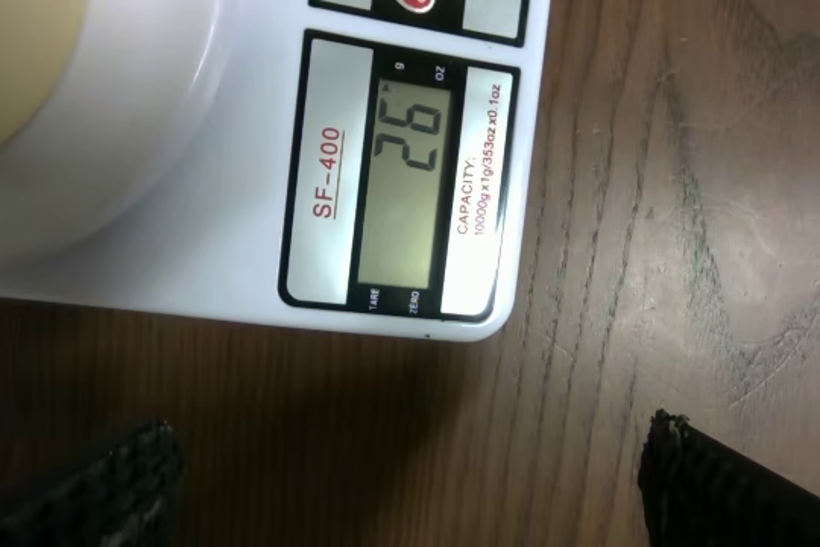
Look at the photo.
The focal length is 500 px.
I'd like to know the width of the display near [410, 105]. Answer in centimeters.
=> roughly 1.9 cm
